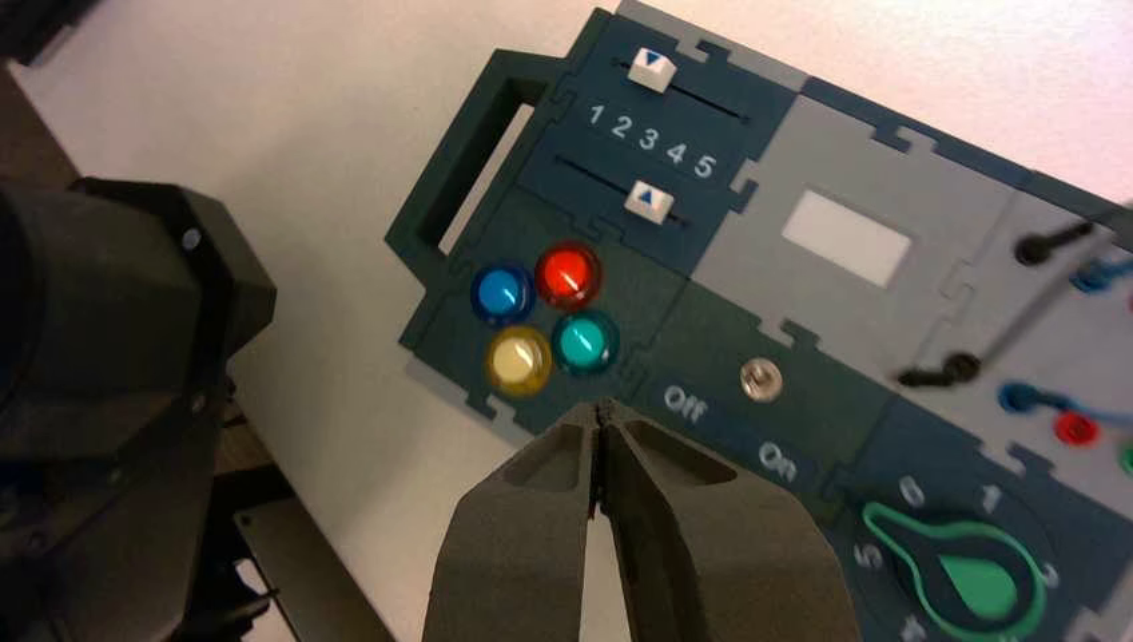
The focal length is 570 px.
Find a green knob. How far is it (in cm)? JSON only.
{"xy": [982, 581], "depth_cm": 20.5}
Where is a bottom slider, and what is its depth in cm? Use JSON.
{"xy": [648, 201], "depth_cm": 25.3}
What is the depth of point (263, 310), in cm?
30.4
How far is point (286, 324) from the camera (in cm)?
40.3
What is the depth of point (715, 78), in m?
0.268
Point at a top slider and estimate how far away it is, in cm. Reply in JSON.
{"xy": [651, 71], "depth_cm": 26.0}
